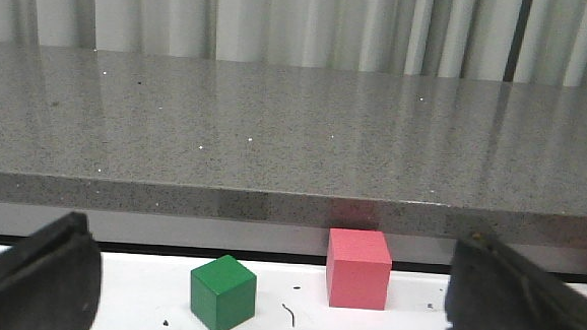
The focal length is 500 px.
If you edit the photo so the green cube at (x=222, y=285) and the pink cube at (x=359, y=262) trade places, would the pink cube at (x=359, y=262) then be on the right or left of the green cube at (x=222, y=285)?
left
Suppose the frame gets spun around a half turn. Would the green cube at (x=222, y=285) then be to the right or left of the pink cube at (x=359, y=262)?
right
